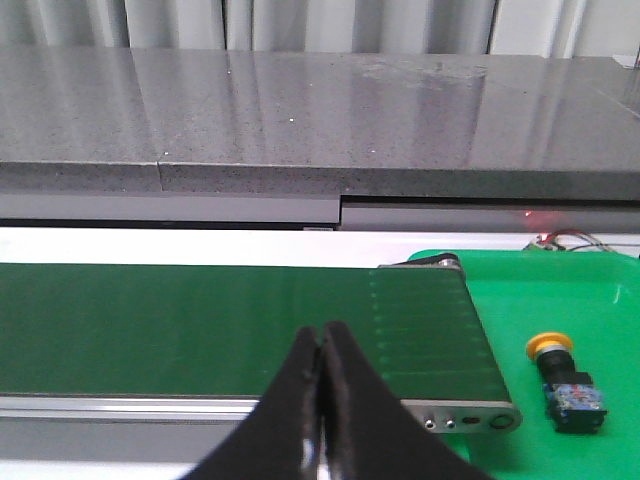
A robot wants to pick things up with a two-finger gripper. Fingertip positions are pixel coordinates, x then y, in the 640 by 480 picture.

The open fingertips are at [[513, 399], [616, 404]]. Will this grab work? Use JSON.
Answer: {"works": true}

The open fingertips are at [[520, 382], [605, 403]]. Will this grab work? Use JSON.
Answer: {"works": true}

